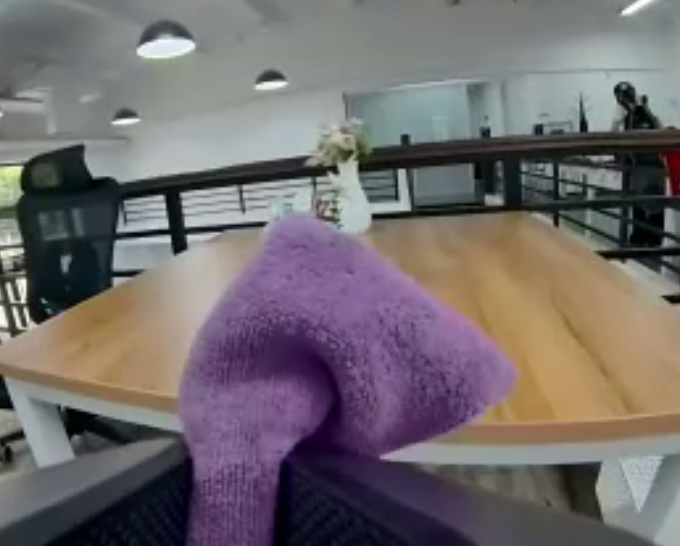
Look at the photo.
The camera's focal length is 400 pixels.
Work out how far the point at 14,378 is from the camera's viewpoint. 45 cm
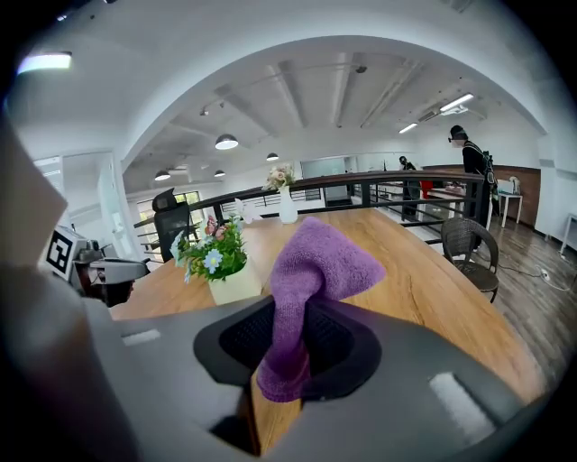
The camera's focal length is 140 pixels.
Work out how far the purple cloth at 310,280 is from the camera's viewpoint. 10 cm
